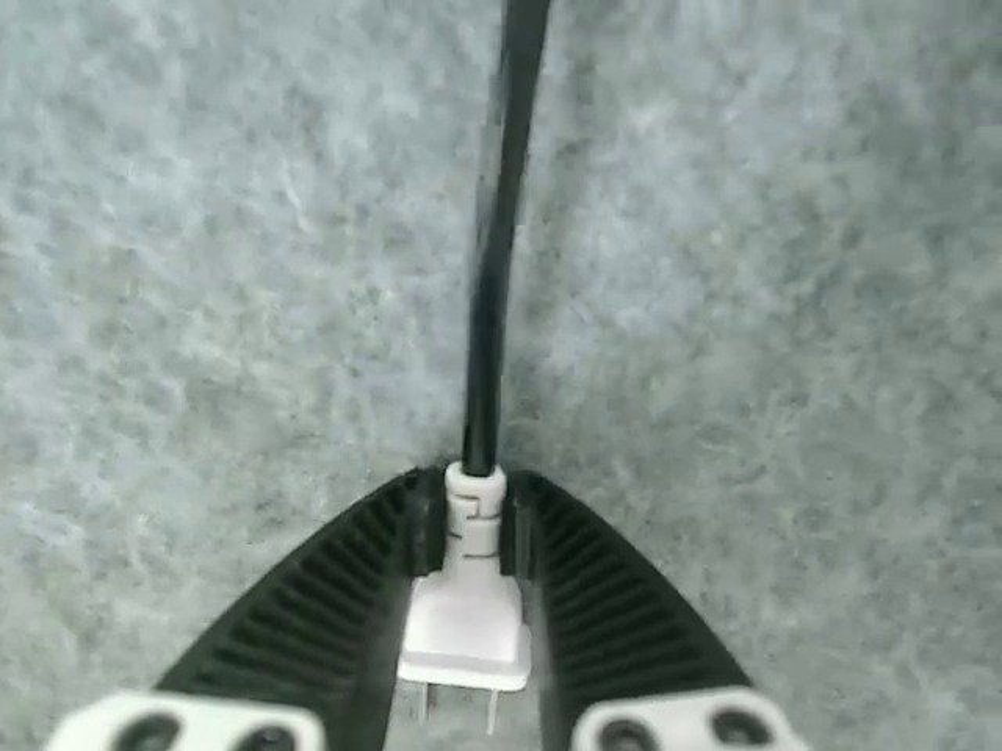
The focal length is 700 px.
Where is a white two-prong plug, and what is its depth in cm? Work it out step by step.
Location: (467, 640)
Opposite edges: (460, 686), (501, 470)
Size in the image = √((501 − 460)² + (686 − 470)²) = 220 px
Physical size ≈ 3.9 cm
Depth = focal length × physical size ÷ size in the image = 700 × 3.9 ÷ 220 = 12.4 cm
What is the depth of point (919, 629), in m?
0.136
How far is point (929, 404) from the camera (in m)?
0.119
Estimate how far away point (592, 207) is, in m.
0.104
